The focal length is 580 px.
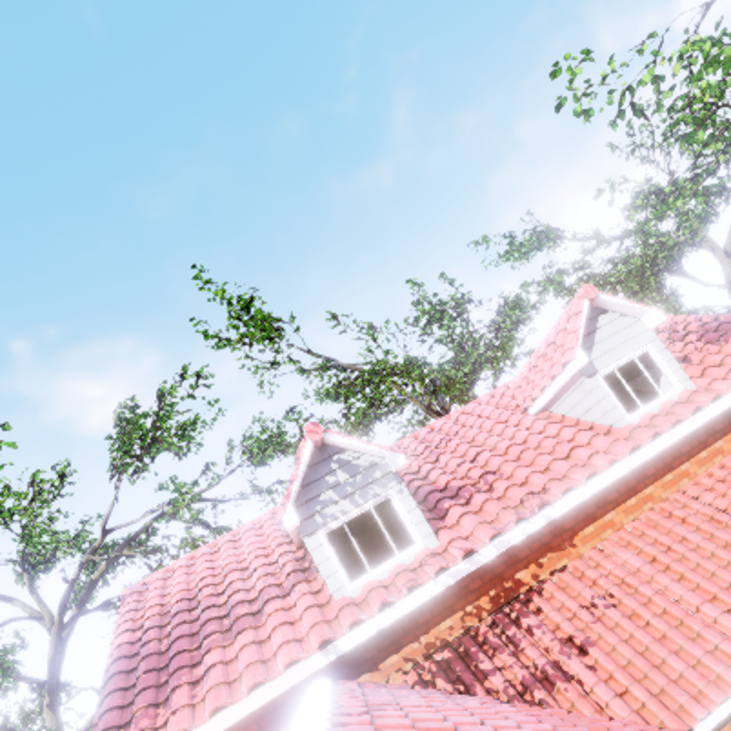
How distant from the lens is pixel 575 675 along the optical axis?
7551mm

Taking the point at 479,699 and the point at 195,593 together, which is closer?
the point at 479,699

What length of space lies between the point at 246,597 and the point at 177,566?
3.54m

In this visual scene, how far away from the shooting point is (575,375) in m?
11.1

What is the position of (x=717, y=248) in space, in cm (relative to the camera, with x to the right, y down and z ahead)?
(1279, -421, 2037)

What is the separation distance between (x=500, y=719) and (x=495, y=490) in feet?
15.9

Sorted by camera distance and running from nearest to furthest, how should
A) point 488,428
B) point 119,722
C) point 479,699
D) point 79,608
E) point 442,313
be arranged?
point 479,699 → point 119,722 → point 488,428 → point 442,313 → point 79,608

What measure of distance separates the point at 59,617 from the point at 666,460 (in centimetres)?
1953

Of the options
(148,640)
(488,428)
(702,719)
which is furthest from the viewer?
(488,428)

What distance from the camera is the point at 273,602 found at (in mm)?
9810

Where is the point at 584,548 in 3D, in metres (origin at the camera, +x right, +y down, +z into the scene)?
(3.81, 3.17, 9.52)

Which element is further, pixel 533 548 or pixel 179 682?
pixel 533 548

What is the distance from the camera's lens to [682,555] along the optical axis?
868 centimetres

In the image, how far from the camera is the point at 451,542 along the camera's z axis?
9193 mm

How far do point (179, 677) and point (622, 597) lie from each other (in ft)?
22.7

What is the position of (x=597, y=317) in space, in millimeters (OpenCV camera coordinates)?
(4692, -942, 11416)

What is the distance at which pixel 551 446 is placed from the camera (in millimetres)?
10959

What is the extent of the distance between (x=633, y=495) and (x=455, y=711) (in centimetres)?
573

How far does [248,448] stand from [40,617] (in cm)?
945

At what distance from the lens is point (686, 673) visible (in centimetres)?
691

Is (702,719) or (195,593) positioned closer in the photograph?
(702,719)

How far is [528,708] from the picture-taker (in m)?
6.99

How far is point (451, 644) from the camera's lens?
8.79 meters
